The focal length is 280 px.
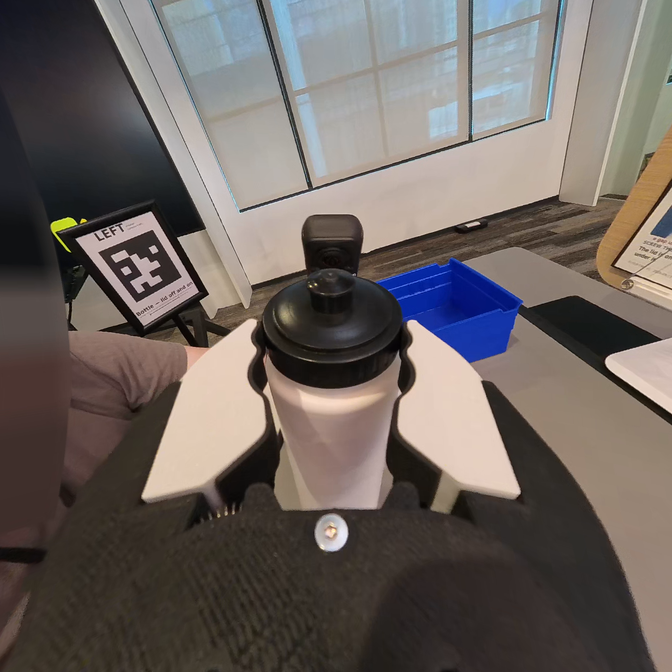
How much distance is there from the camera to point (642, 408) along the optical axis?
35.2 cm

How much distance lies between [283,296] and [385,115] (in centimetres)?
303.6

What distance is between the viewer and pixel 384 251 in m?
3.02

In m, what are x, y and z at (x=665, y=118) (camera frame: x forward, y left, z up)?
(2.451, -2.862, 1.894)

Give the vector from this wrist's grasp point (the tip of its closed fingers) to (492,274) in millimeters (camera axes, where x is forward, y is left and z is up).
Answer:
(547, -386, 145)

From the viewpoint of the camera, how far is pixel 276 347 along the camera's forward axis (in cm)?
11.7

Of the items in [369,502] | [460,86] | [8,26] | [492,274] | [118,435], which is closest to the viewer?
[369,502]

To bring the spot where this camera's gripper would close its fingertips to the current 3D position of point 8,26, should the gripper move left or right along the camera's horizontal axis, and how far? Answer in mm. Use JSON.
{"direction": "left", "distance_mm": 1051}

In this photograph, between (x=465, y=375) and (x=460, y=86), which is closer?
(x=465, y=375)

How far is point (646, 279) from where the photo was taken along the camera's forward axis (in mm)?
326

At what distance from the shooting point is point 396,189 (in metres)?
2.72

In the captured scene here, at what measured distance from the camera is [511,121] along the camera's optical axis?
8.507 ft

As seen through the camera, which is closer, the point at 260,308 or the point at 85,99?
the point at 85,99

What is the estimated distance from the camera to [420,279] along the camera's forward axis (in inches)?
23.59

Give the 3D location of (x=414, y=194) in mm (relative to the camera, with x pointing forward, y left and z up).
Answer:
(2762, -770, 1387)

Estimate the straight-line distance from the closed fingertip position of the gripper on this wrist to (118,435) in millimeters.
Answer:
420

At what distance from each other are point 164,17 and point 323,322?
3146 mm

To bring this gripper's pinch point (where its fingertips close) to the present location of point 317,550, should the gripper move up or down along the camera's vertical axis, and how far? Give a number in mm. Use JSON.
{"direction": "down", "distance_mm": 43}

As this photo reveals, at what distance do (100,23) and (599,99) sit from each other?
338.0cm

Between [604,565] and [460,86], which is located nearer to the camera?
[604,565]

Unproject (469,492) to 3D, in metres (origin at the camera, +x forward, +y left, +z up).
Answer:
(0.061, -0.029, -0.034)

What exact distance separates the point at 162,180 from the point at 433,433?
150.2cm

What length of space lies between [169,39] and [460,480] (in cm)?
319.3

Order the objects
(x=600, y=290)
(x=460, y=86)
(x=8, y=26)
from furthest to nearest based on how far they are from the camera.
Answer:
1. (x=460, y=86)
2. (x=8, y=26)
3. (x=600, y=290)

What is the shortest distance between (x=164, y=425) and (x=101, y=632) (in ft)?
0.14

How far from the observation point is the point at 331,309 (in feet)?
0.39

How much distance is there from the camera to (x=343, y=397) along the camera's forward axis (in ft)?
0.41
